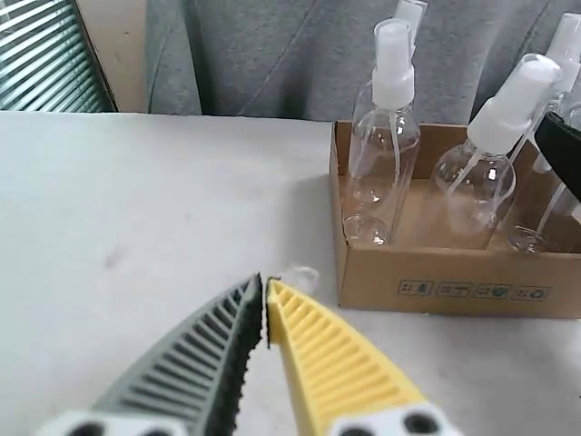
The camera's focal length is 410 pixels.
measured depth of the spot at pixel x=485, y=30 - 389 mm
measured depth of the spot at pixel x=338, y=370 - 94 mm
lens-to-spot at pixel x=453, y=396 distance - 215 mm
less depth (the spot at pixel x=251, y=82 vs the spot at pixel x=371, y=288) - the spot at pixel x=371, y=288
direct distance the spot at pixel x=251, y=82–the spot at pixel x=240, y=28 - 54 mm
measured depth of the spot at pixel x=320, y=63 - 419 mm
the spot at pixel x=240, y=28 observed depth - 419 mm
